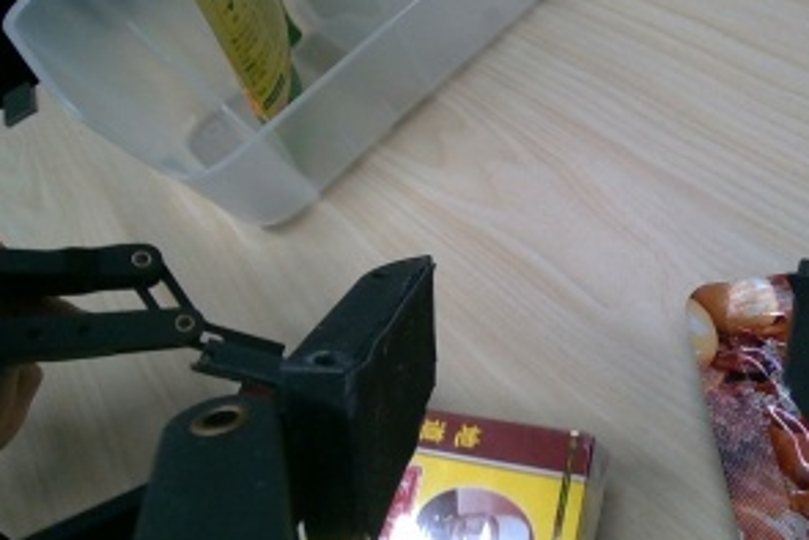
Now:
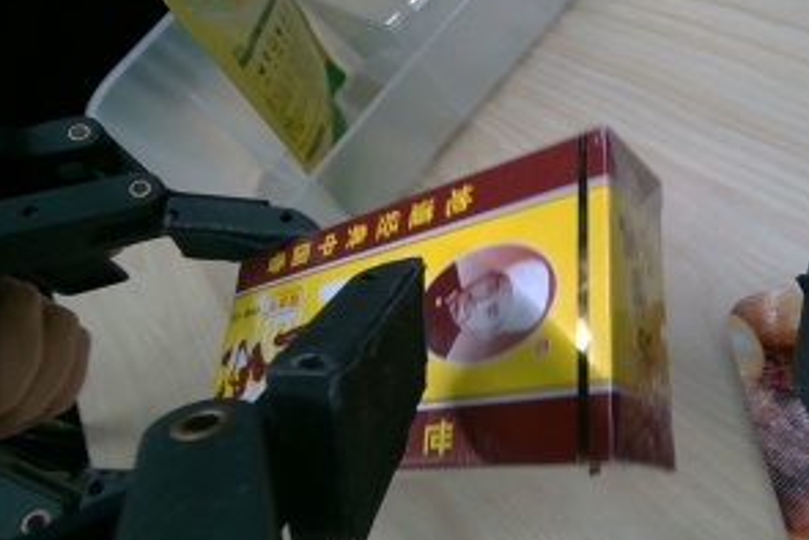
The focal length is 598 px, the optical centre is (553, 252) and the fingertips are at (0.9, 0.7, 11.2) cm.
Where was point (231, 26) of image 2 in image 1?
out of view
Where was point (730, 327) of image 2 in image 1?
[688, 311]
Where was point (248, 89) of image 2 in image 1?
[215, 21]
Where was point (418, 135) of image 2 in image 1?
[381, 102]
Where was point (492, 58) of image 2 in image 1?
[464, 38]
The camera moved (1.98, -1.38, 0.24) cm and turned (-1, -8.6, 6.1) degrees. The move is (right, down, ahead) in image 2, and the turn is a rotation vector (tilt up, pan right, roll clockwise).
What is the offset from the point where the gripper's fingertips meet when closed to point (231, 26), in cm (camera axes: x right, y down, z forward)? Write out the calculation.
Same point in image 1: out of view, so can't triangulate
Depth by eye ≈ 23.2 cm
Right of the camera ≈ -12.6 cm
Down from the camera ≈ -8.9 cm
From the fingertips = (right, down, depth) - fingertips = (-12.6, -8.9, 23.2) - (0.9, 0.7, 11.2) = (-13.5, -9.6, 12.0) cm
Between the fingers? no
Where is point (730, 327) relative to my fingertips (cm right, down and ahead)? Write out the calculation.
Same point in image 1: (688, 311)
Lens distortion: small
Corrected for the turn = (688, 311) rotated by (1, 8.6, -6.1) degrees = (791, 283)
Shift in x = 791 - 730 = 61 px
Pixels from centre = 791 - 553 = 238 px
Depth = (focal length * move right - pixels from centre * move ahead) / shift = (598 * 1.98 - 238 * 0.24) / 61 = (1184.04 - 57.12) / 61 = 1126.92 / 61 = 18.5 cm
Right of the camera = (x - centre x) * depth / focal length = (730 - 553) * 18.5 / 598 = 5.5 cm
Down from the camera = (y - centre y) * depth / focal length = (327 - 252) * 18.5 / 598 = 2.3 cm
From the fingertips = (right, down, depth) - fingertips = (5.5, 2.3, 18.5) - (0.9, 0.7, 11.2) = (4.6, 1.6, 7.3) cm
Between the fingers? no
